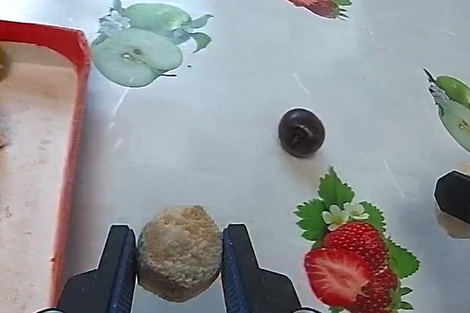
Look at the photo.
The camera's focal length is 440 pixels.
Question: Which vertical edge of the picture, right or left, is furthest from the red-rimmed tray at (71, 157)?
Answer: right

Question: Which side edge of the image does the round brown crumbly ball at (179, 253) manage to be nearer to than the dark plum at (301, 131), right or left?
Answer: left

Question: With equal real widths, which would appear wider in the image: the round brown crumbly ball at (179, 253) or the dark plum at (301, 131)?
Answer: the round brown crumbly ball

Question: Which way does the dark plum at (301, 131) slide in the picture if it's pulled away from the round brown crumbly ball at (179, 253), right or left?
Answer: right

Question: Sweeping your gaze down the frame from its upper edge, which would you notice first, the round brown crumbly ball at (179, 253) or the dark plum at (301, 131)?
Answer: the dark plum

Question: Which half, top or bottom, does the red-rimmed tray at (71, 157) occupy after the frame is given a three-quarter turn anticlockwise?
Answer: top

